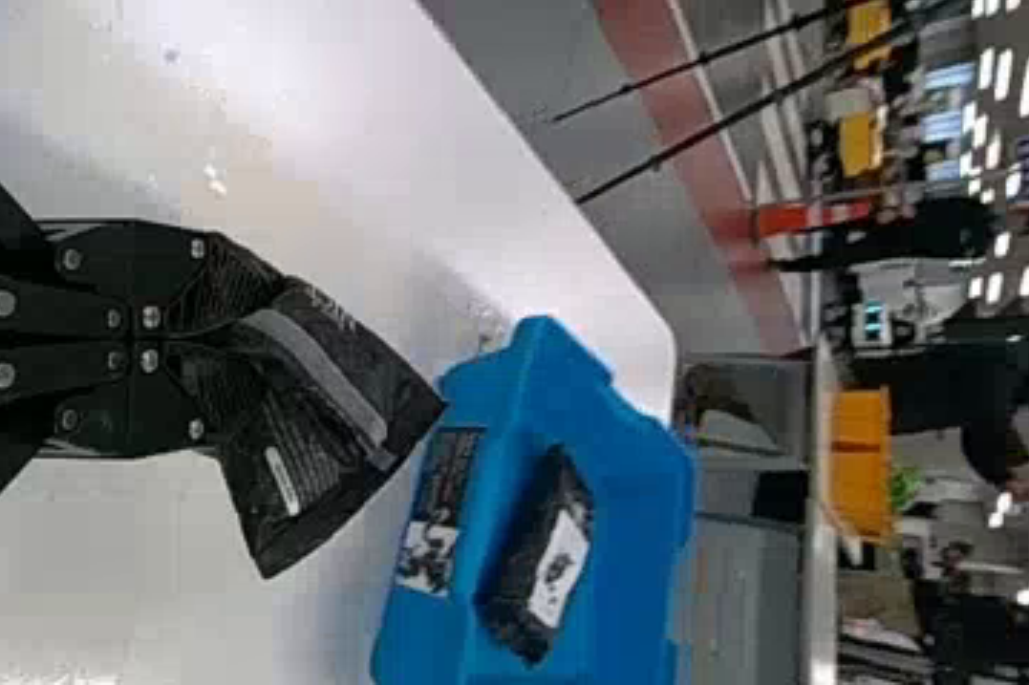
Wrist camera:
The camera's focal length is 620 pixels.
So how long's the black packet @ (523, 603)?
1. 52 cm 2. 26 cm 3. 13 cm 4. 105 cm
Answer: 3
